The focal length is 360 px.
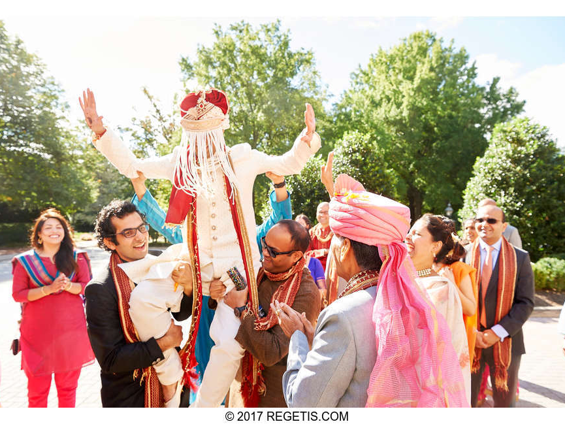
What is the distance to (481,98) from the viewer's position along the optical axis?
19.9 m

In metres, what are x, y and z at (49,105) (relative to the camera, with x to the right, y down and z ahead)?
(-12.34, -5.65, 19.51)

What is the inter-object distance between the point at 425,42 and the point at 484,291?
70.5ft

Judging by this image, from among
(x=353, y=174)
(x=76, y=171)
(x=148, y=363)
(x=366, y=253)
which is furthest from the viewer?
(x=76, y=171)

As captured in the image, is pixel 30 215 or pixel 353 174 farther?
pixel 30 215

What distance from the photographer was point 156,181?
19610 mm

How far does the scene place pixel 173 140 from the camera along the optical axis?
16851mm

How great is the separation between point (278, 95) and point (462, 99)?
10282mm

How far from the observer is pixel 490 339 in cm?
331

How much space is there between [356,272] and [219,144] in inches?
53.4

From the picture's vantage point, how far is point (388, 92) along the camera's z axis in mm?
19765

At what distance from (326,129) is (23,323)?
17.7 m

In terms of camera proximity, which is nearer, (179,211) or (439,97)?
(179,211)

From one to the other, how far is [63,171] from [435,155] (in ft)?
67.8

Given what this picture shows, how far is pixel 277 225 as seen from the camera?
2.22 m

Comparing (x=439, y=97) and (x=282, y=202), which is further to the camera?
(x=439, y=97)

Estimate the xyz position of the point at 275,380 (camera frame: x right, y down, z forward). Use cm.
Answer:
(-4, 106, 229)

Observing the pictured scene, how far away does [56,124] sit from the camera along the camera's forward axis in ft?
64.8

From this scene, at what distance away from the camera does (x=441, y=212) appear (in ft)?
67.5

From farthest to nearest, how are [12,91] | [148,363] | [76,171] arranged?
[76,171]
[12,91]
[148,363]

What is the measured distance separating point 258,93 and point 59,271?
44.9 feet

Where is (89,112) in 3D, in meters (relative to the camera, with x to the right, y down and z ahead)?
(-1.18, -0.61, 2.24)

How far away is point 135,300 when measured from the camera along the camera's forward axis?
6.68ft
